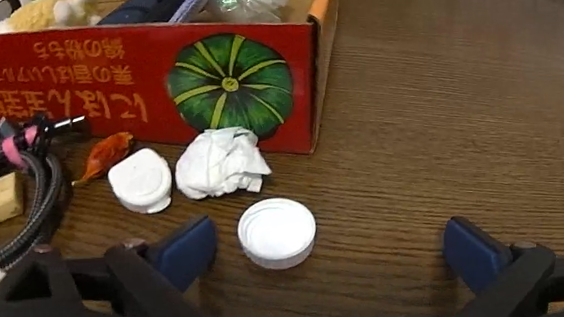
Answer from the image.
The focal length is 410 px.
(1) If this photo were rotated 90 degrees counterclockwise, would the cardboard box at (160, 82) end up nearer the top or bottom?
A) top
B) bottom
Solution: B
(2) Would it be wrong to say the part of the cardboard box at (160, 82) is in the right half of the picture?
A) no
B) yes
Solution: B
